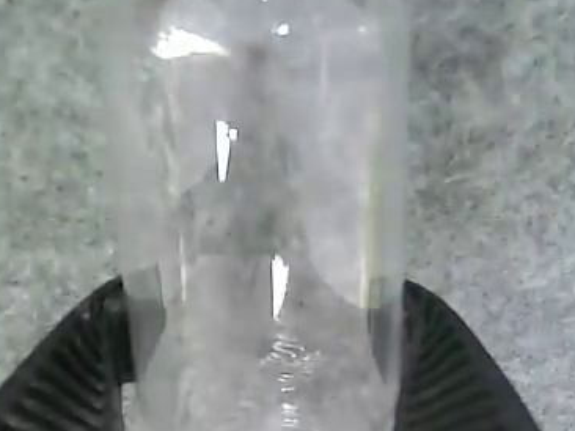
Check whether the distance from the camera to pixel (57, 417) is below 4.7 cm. No
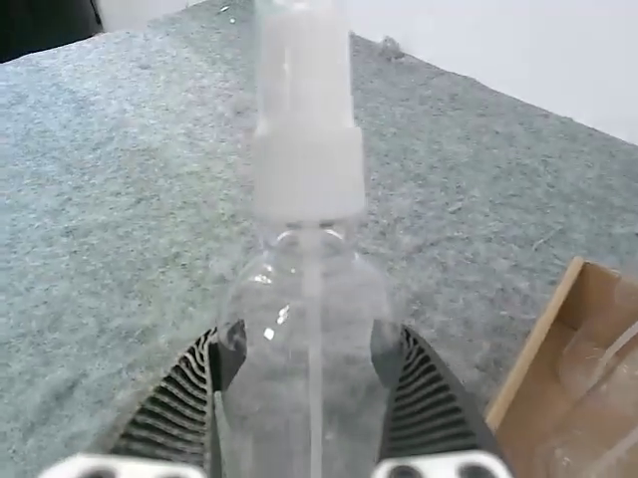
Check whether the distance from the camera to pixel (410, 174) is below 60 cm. Yes
